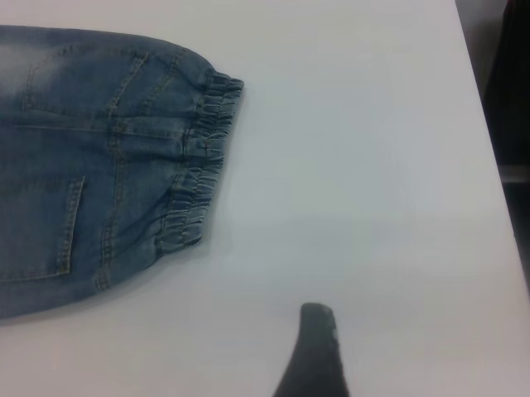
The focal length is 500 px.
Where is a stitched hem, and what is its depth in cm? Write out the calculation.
Location: (203, 145)
Edges: (182, 162), (218, 171)
Apparent span = √((218 - 182)² + (171 - 162)²) = 37 px
Actual span ≈ 3.8 cm
Depth = focal length · actual span / apparent span = 500 · 3.8 / 37 = 51.4 cm
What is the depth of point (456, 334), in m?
0.396
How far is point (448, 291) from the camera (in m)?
0.415
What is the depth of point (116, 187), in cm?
50.1
